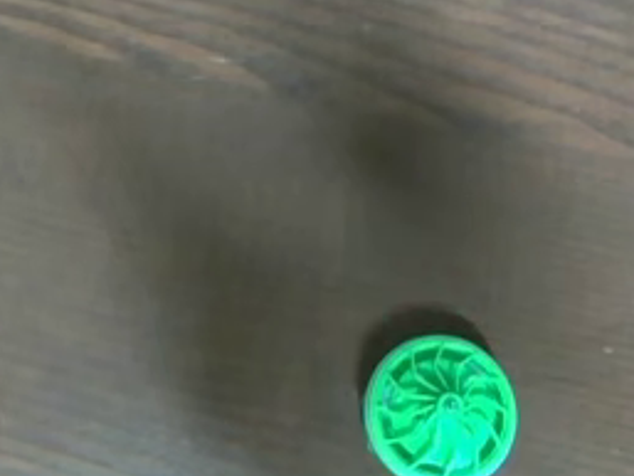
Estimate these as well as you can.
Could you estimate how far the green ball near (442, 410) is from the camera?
~269 mm
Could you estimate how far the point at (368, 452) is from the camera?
~290 mm
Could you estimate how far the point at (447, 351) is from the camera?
~276 mm
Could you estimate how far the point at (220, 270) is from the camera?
~307 mm
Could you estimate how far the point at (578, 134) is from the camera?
~336 mm
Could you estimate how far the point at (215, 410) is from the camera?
~291 mm
